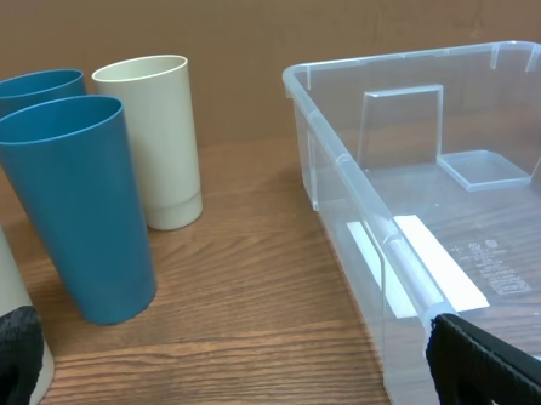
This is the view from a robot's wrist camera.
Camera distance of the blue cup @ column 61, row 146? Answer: ~9.2 inches
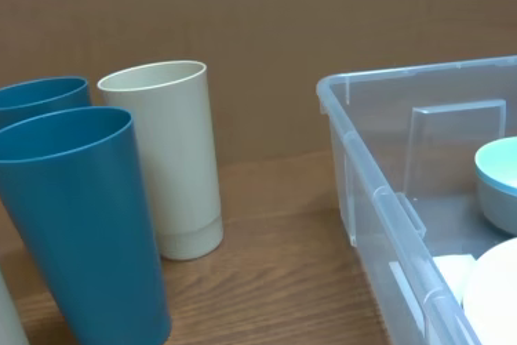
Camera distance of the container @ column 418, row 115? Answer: ~17.1 inches
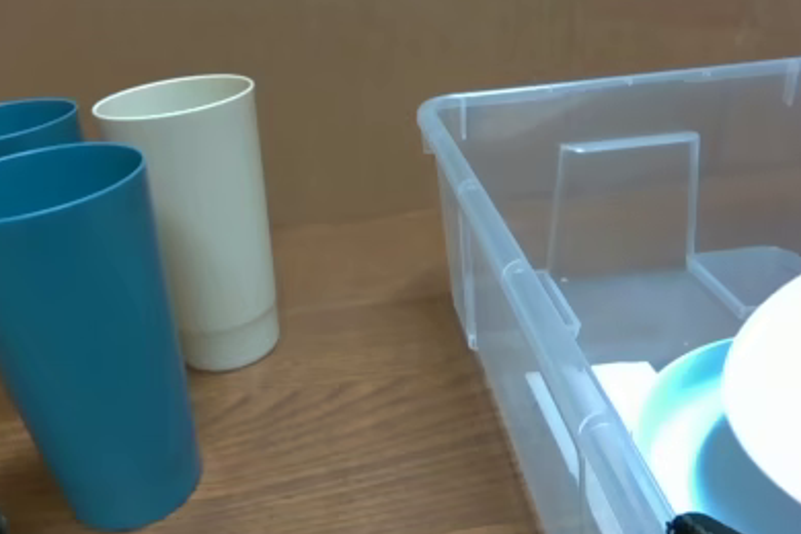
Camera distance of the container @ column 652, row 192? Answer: ~17.7 inches
